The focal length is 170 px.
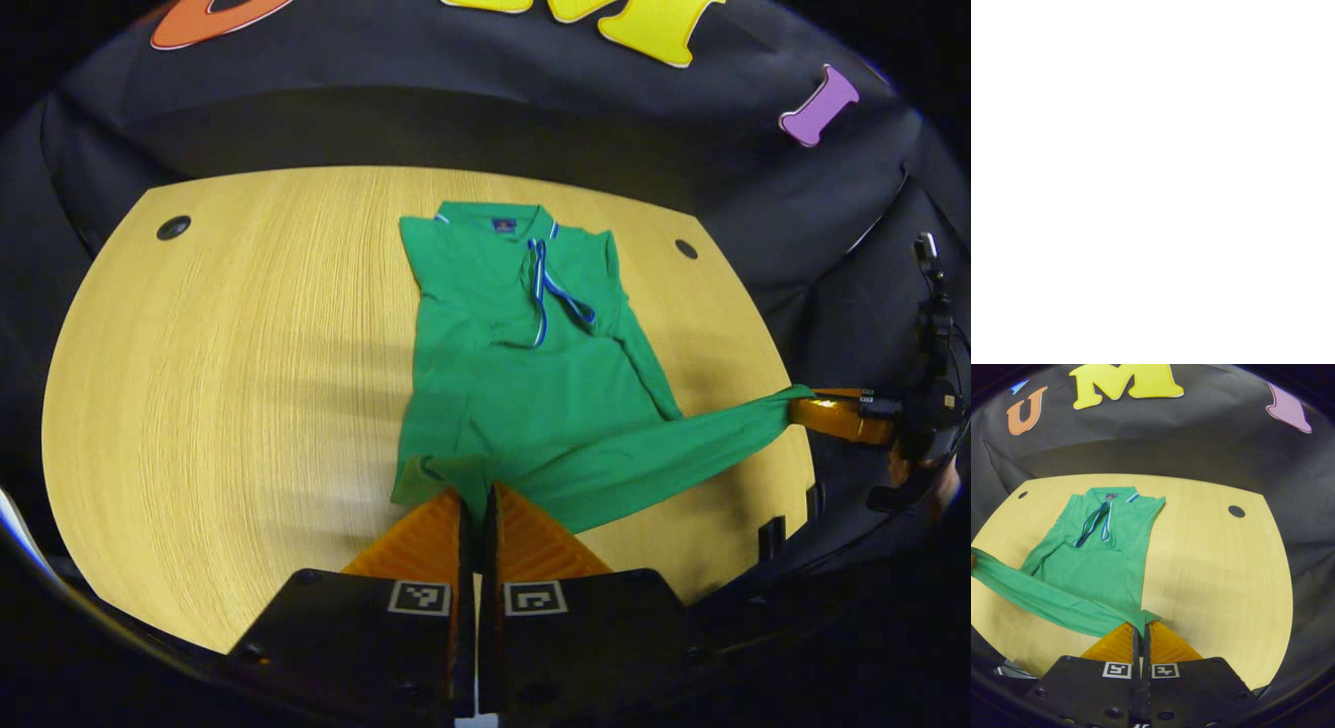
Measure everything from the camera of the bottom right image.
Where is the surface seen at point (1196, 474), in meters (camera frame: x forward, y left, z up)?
(0.496, -0.151, 0.279)

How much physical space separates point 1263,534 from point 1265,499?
23.1cm

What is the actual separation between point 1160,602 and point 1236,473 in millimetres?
499

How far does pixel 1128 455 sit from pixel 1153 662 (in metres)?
0.576

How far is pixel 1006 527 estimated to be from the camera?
1.323 feet

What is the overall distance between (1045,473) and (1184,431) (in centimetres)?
65.0

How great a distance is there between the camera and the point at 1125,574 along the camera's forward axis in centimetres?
30.4

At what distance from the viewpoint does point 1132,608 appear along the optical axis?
0.862ft

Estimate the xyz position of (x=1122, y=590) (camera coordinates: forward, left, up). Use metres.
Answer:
(0.283, 0.055, -0.094)

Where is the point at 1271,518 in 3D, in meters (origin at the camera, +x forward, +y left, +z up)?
(0.413, -0.383, 0.103)

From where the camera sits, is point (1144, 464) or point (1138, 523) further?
point (1144, 464)

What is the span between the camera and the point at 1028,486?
58.1cm

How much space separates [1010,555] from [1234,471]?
74.6cm

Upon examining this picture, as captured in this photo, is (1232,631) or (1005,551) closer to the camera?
(1232,631)

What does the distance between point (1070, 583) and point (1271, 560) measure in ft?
1.500

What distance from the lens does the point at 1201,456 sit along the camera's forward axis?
1.348 feet

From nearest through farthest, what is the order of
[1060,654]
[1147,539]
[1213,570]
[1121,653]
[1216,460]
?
[1121,653] < [1060,654] < [1213,570] < [1147,539] < [1216,460]

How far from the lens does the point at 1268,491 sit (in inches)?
17.70

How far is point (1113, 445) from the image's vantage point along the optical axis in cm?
41.9

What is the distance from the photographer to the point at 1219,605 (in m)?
0.264

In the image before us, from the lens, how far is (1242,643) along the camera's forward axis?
21.2cm

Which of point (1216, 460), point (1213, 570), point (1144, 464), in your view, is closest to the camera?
point (1213, 570)

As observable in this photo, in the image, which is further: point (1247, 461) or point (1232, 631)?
point (1247, 461)
